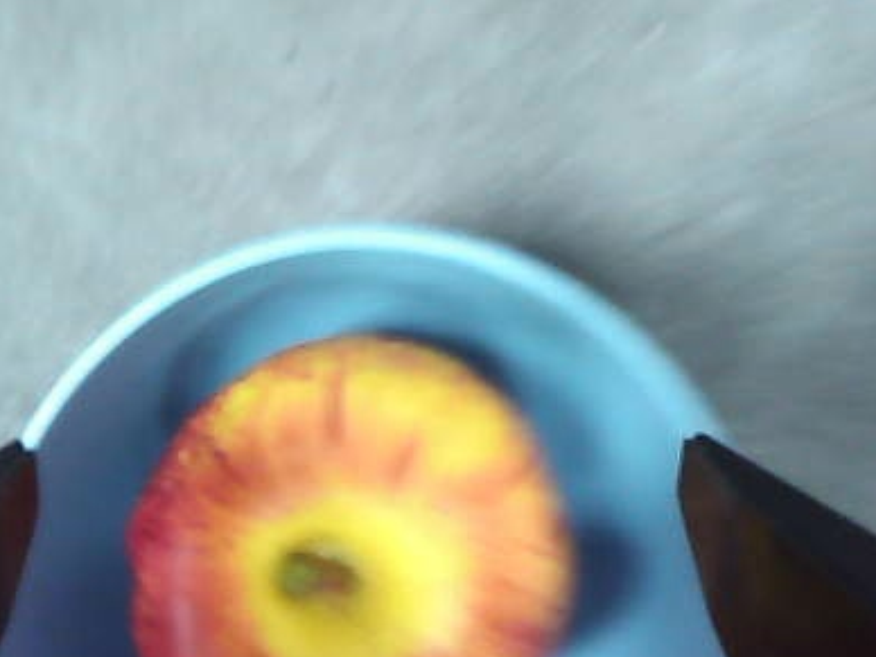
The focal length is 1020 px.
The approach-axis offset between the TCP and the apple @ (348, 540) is 2 cm.
